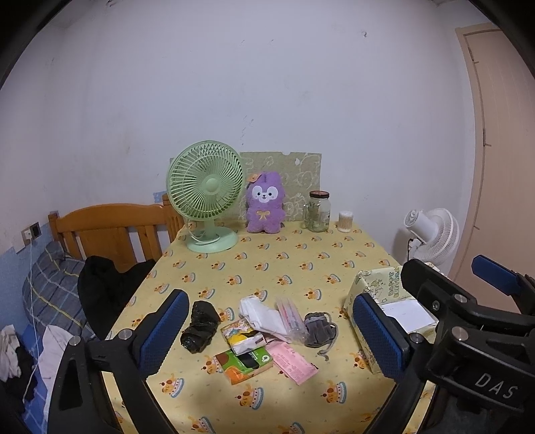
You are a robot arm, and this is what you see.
Comparing the real sizes of the pink slip and the purple plush, the larger is the purple plush.
the on-screen vertical direction for getting the grey drawstring pouch to the cotton swab tub near (x=345, y=221) is up
toward the wooden headboard near (x=110, y=230), the camera-relative depth direction for the green desk fan: farther
The depth of the pink slip relative to the green desk fan, from the camera's perspective: closer.
In this photo, the way the cotton swab tub near (x=345, y=221) must go, left or right, to reach the wooden headboard near (x=110, y=230) is left.
In this photo, the way the cotton swab tub near (x=345, y=221) must go, left or right, to reach the green desk fan is left.
Moving the pink slip over to the green desk fan requires a horizontal shift in the frame to the left.
